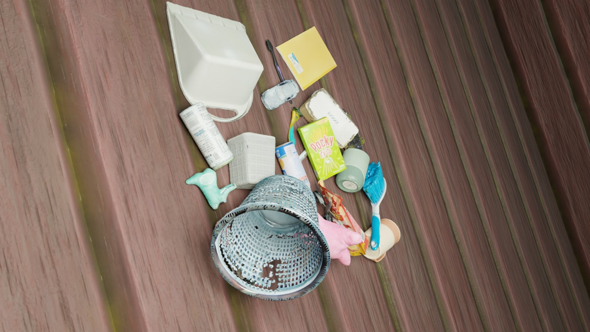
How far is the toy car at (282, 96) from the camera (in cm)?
113.6
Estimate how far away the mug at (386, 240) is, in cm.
122.9
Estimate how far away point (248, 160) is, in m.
0.937
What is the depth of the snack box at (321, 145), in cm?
114.8
